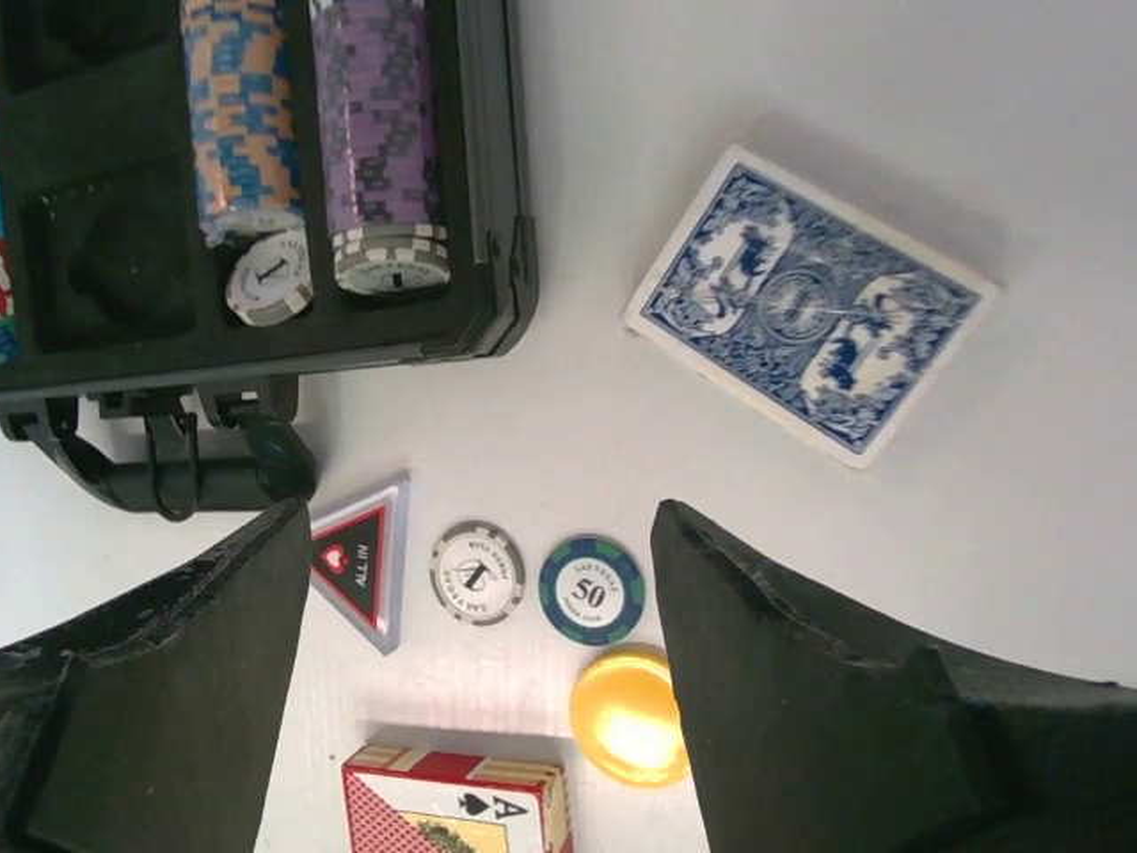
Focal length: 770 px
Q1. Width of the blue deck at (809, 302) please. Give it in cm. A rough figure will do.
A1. 9 cm

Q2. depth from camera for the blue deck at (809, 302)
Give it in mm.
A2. 228 mm

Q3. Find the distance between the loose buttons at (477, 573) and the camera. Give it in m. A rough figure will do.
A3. 0.30 m

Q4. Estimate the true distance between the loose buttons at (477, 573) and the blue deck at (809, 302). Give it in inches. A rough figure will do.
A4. 6 in

